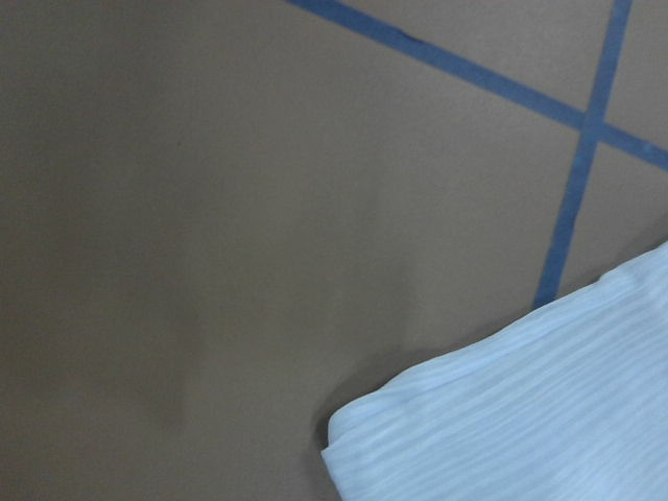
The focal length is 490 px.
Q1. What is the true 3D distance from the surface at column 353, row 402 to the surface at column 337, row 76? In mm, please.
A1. 131

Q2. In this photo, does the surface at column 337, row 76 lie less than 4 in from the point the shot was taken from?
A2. No.

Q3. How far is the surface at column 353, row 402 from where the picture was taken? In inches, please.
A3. 7.4

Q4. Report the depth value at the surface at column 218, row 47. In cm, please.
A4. 19.1

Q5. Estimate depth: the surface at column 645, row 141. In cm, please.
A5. 23.0

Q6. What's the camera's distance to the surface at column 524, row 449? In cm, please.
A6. 20.4

